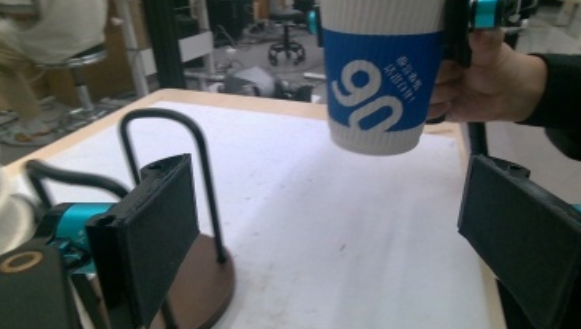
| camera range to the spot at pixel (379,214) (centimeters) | 34.1 |
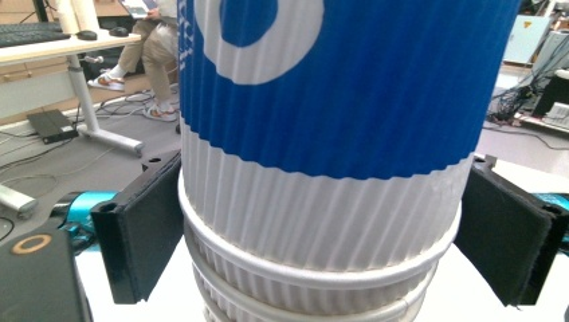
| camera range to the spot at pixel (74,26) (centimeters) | 134.7 |
